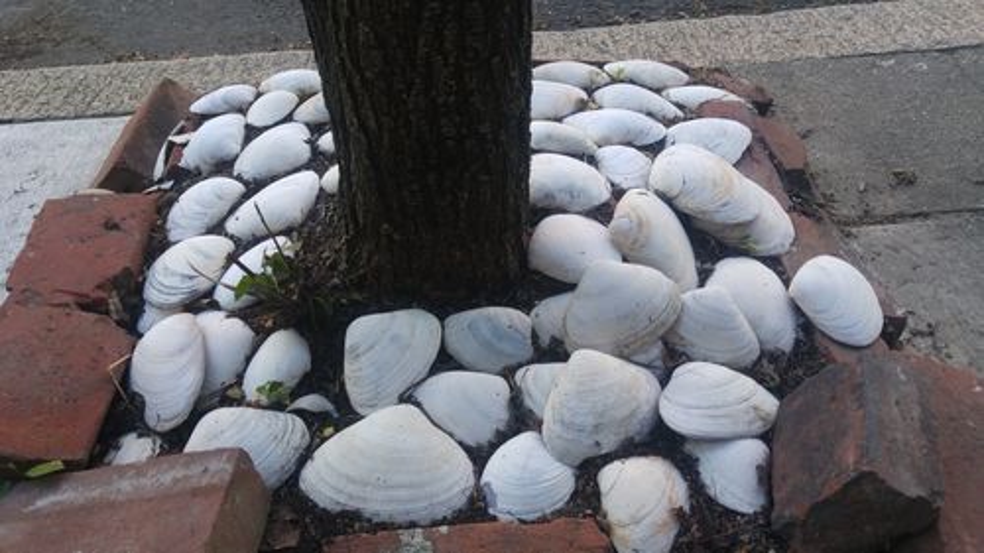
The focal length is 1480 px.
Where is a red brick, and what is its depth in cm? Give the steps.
Position in the image: (83, 250)
Edges: (12, 294), (156, 203)
Apparent size = sqrt((156 - 12)**2 + (294 - 203)**2) = 170 px
True size ~ 15.7 cm
Distance from the camera = focal length * true size / apparent size = 1480 * 15.7 / 170 = 136.7 cm
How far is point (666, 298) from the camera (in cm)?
124.1
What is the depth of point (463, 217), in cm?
123.7
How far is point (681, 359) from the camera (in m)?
1.249
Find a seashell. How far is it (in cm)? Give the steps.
Position in the image: (390, 469)
Edges: (304, 469), (473, 469)
Apparent size = 473 - 304 = 169 px
True size ~ 13.3 cm
Distance from the camera = focal length * true size / apparent size = 1480 * 13.3 / 169 = 116.5 cm
